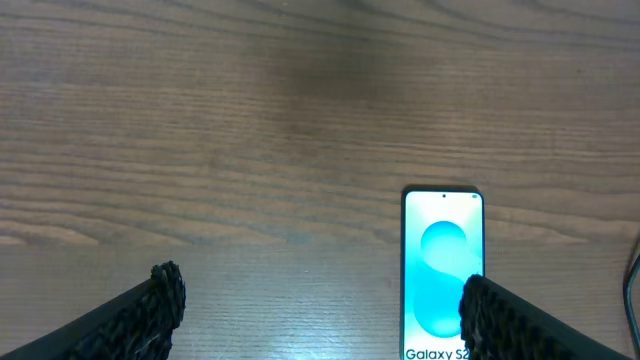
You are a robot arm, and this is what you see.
### Relative to the gripper, how far over to the left or right is the phone at (443, 270)? Use cm.
10.8cm to the right

### How far must I push the gripper forward so the fingertips line up with the phone at (443, 270)? Use cm.
15.2cm

